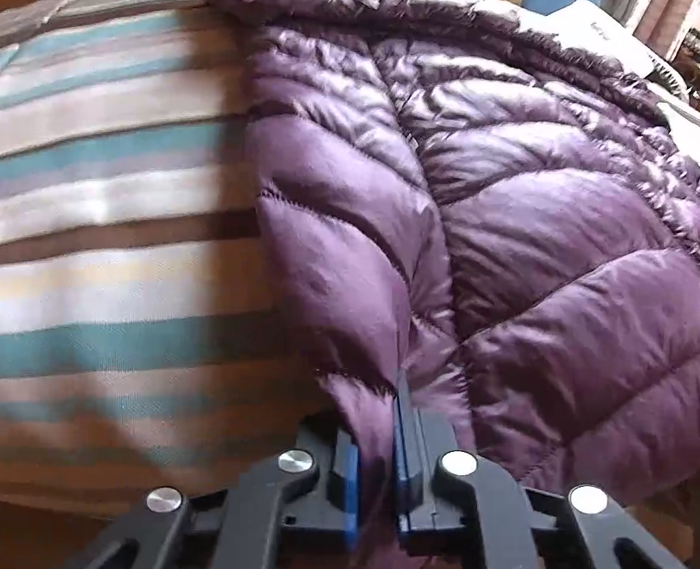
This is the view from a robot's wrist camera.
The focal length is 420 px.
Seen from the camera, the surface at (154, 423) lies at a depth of 113 mm.
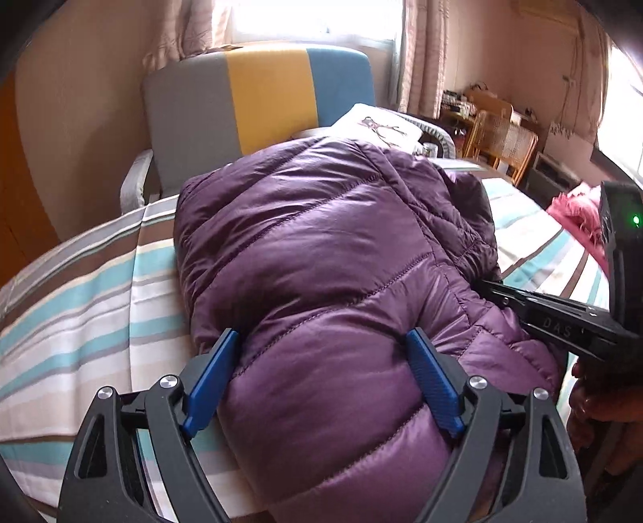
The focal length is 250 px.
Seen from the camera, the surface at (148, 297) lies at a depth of 206 mm.
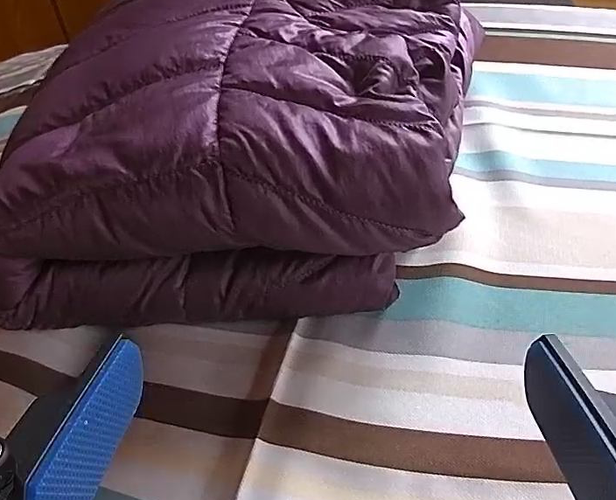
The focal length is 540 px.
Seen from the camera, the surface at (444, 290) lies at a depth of 229 mm.
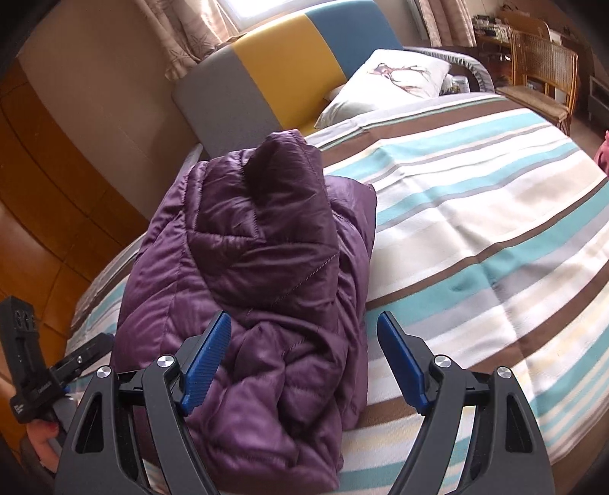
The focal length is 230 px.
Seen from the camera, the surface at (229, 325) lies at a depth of 111 mm.
